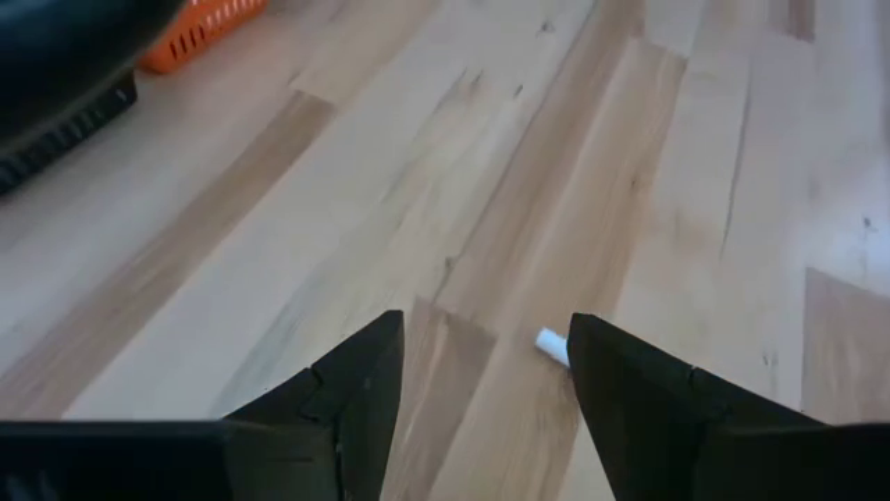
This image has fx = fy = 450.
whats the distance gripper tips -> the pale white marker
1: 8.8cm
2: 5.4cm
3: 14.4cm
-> 1: 8.8cm
